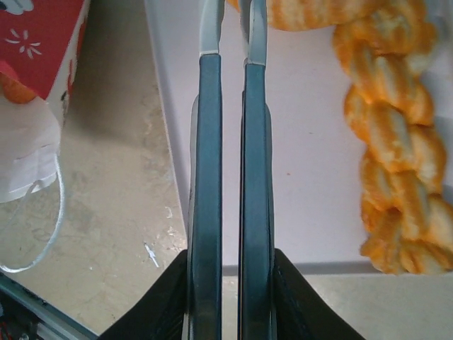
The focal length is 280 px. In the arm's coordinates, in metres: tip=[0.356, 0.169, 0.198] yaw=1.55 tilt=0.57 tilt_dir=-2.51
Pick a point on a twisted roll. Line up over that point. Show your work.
Twisted roll: at (384, 49)
Spot straight below the gripper: (230, 262)
Gap right in the image ≈ 0.067 m
Gap up in the image ≈ 0.121 m
Image right, in the arm's axes = (cos(yaw), sin(yaw)) = (cos(1.55), sin(1.55)) = (0.021, 1.000)
Image up, in the arm's axes = (-sin(yaw), cos(yaw)) = (-1.000, 0.021)
Move = gap right * image right + gap up * image up = 0.067 * (0.021, 1.000) + 0.121 * (-1.000, 0.021) = (-0.120, 0.070) m
New position = tip + move = (0.356, 0.169) + (-0.120, 0.070) = (0.236, 0.239) m
Length of the move = sqrt((-0.120)^2 + 0.070^2) = 0.139 m
Already lined up (within 0.02 m)? 0.139 >= 0.02, so no
